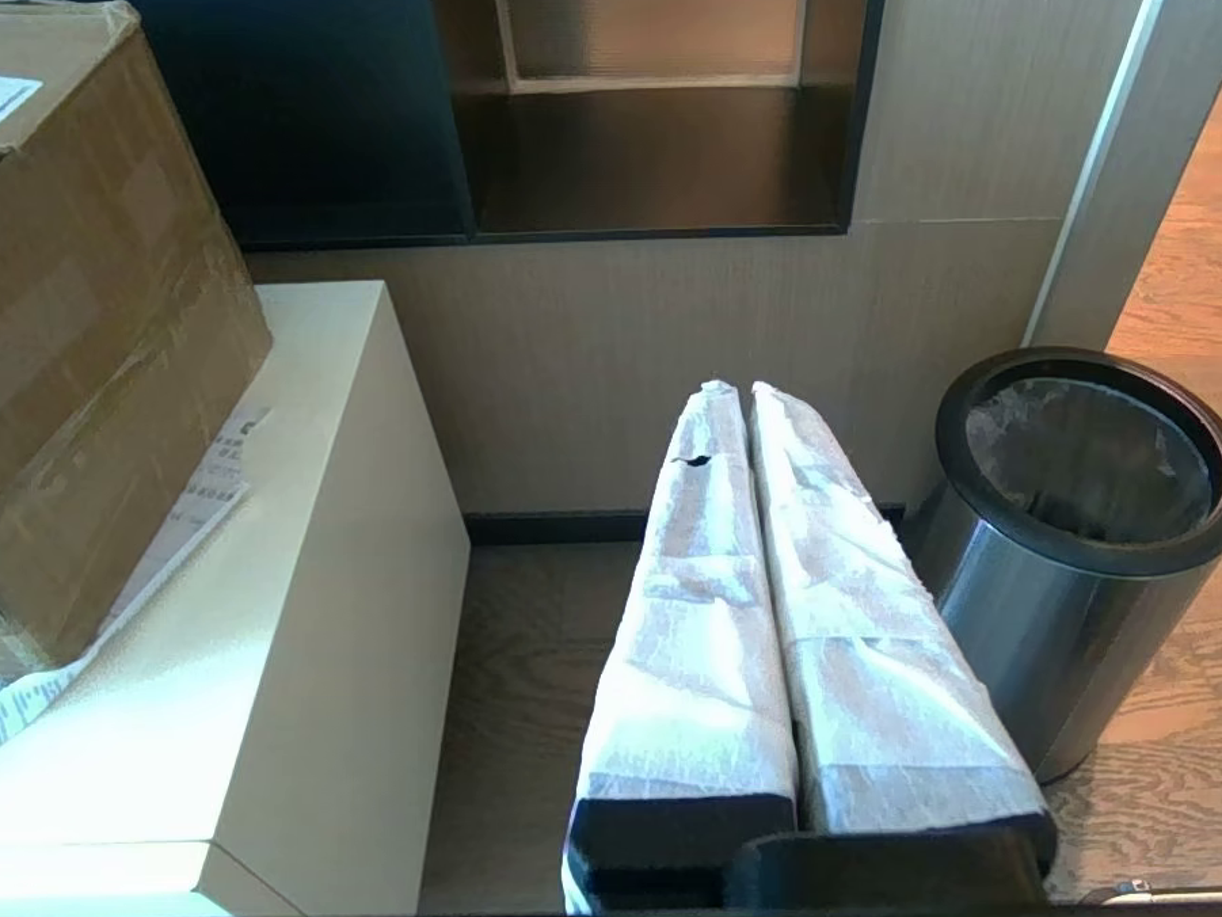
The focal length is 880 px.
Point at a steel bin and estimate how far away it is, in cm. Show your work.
Location: (1059, 636)
Edge pixels: (939, 466), (1174, 627)
Size in the image = sqrt((1174 - 939)**2 + (627 - 466)**2) = 285 px
Actual size ~ 19.3 cm
Depth = focal length * actual size / size in the image = 880 * 19.3 / 285 = 59.6 cm
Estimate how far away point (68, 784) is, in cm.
35.5
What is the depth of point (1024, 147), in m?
0.624
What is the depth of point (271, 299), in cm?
57.1
